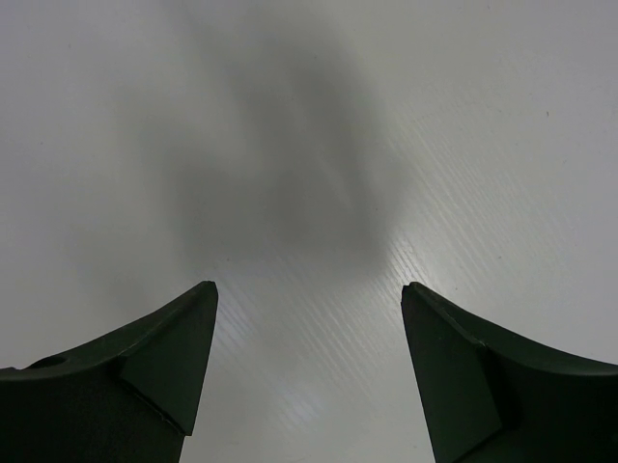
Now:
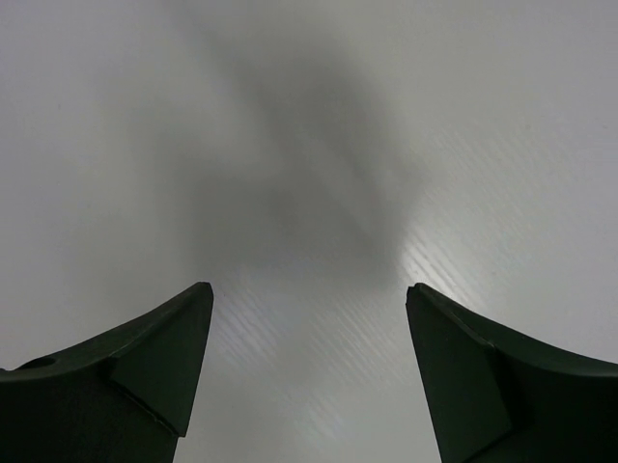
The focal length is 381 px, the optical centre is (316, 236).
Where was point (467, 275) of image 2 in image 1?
[472, 258]
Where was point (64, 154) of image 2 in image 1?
[72, 101]
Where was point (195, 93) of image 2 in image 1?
[217, 50]
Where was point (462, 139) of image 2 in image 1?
[479, 123]
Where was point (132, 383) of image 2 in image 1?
on the gripper
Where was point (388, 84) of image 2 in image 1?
[413, 61]
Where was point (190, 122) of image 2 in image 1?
[209, 80]
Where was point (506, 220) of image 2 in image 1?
[514, 207]
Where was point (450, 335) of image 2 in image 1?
on the gripper
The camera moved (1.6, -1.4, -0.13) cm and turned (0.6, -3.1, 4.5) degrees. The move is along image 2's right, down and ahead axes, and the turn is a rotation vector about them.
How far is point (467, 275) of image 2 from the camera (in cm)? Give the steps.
Same point in image 1: (472, 258)
Lens distortion: small
Without the rotation = (472, 258) rotated by (-0.6, 3.1, -4.5) degrees = (498, 249)
Parallax in x = 498 − 467 = 31 px
Pixels from centre = 498 − 316 = 182 px
Depth = (focal length × move right − pixels from centre × move ahead) ÷ parallax = (381 × 1.6 − 182 × (-0.13)) ÷ 31 = (609.6 − (-23.66)) ÷ 31 = 633.26 ÷ 31 = 20.4 cm
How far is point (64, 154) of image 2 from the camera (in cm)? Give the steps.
Same point in image 1: (72, 101)
Lens distortion: small
Without the rotation = (72, 101) rotated by (-0.6, 3.1, -4.5) degrees = (92, 128)
Parallax in x = 92 − 64 = 28 px
Pixels from centre = 92 − 316 = -224 px
Depth = (focal length × move right − pixels from centre × move ahead) ÷ parallax = (381 × 1.6 − (-224) × (-0.13)) ÷ 28 = (609.6 − 29.12) ÷ 28 = 580.48 ÷ 28 = 20.7 cm
